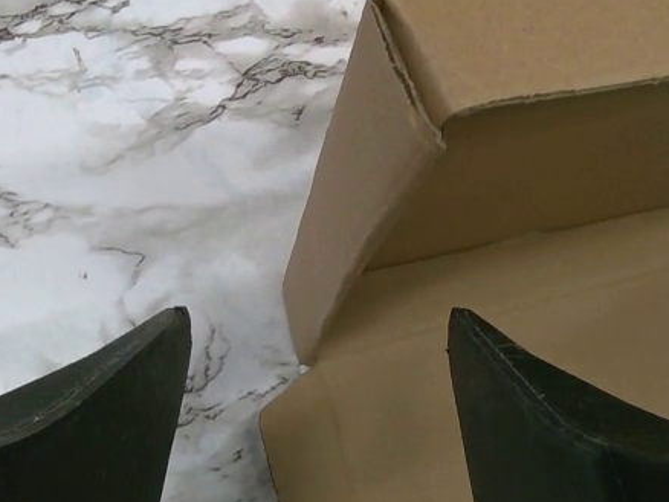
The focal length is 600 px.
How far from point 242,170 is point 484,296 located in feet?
0.350

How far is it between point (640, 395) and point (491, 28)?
0.196m

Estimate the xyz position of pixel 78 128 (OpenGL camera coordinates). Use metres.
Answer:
(-0.092, 0.044, -0.216)

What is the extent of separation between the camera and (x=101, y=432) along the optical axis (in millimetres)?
96

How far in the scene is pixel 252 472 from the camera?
199mm

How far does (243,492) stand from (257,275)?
2.89 inches

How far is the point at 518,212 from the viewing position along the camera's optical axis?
0.215 meters

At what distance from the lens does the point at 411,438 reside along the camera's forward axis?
0.214 metres

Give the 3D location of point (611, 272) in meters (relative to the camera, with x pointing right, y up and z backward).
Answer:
(0.119, -0.009, -0.253)

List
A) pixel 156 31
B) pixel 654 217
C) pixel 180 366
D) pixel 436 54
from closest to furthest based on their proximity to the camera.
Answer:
pixel 436 54, pixel 180 366, pixel 156 31, pixel 654 217

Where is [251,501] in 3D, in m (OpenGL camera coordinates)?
(-0.027, -0.082, -0.197)

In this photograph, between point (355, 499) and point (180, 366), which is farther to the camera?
point (355, 499)

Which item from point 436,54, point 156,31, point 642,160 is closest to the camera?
point 436,54

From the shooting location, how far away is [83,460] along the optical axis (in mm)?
89

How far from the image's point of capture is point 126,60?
227mm

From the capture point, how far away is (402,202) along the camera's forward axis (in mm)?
110

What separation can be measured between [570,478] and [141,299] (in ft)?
0.543

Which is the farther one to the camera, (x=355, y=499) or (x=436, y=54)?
(x=355, y=499)

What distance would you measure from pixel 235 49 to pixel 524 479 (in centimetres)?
20.2

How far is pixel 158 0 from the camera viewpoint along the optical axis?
237 mm

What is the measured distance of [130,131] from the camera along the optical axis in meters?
0.220

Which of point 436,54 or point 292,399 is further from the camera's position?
point 292,399

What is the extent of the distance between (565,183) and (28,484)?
0.179 meters
